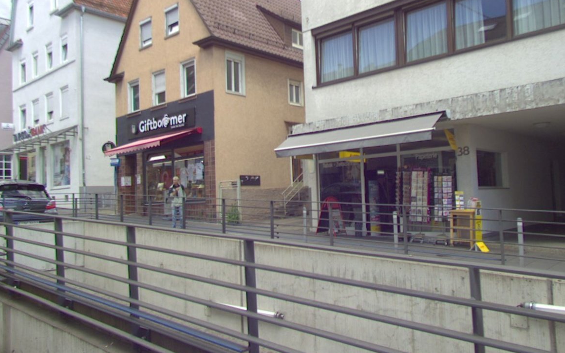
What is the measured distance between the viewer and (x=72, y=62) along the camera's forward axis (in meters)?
25.9

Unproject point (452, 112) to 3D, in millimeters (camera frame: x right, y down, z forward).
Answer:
(3851, -1408, 10913)

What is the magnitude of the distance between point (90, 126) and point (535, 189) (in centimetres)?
2144

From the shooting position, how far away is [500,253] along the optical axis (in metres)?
10.3

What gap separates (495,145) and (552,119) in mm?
1549

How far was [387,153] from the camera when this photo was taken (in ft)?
49.8

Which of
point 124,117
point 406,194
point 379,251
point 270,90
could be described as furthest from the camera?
point 124,117

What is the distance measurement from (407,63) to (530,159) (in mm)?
5273

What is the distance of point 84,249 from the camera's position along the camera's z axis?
9.53m

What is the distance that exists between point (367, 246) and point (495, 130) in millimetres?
4732

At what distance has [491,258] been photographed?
978 cm

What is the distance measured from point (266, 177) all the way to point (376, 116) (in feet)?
27.4

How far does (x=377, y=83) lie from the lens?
43.9 ft

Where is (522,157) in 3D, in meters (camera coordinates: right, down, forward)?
(7.08, -0.53, 14.25)

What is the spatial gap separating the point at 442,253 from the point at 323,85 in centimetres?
638

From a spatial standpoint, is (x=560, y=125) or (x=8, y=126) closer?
(x=560, y=125)

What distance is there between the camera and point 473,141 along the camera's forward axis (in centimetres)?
1166

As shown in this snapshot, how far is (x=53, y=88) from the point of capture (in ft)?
90.8

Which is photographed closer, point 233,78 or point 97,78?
point 233,78

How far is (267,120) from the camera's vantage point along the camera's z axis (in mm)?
20120

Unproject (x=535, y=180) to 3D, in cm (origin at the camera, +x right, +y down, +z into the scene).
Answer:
(785, 12, 1500)

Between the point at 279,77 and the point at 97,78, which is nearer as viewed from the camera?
the point at 279,77

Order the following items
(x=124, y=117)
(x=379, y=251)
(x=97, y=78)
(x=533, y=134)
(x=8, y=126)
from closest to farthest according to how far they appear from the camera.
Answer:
(x=379, y=251) → (x=533, y=134) → (x=124, y=117) → (x=97, y=78) → (x=8, y=126)
